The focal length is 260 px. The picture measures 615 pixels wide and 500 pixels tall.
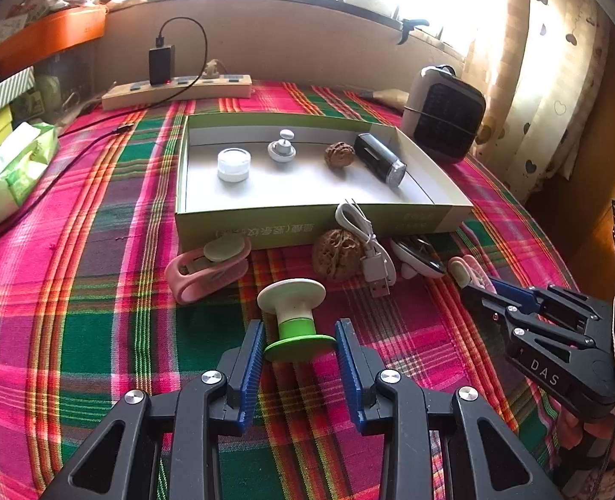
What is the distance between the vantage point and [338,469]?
0.09 metres

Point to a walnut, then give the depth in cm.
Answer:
(336, 255), 14.0 cm

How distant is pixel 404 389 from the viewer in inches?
2.77

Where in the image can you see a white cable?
(365, 243)

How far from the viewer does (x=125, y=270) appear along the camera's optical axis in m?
0.13

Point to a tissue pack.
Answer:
(9, 170)

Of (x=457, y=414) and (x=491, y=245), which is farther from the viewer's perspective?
(x=491, y=245)

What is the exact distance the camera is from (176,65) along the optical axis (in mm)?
398

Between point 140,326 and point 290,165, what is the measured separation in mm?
183

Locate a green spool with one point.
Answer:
(295,320)

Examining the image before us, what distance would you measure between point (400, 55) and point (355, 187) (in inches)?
19.95

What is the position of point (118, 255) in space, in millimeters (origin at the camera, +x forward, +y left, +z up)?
(138, 121, -3)

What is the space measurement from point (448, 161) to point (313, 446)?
390 millimetres

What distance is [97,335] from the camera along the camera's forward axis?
10.3 centimetres

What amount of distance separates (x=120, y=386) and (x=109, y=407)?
0.01m

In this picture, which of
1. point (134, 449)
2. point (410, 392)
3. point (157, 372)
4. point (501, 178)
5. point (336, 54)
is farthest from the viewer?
point (501, 178)

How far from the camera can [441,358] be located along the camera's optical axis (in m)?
0.14

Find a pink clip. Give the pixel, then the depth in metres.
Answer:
(205, 266), 0.125 metres

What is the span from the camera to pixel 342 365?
9.6cm

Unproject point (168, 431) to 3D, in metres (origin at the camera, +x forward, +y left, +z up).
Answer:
(0.060, 0.044, -0.057)

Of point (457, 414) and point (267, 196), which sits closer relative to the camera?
point (457, 414)

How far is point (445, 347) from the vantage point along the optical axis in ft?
0.47
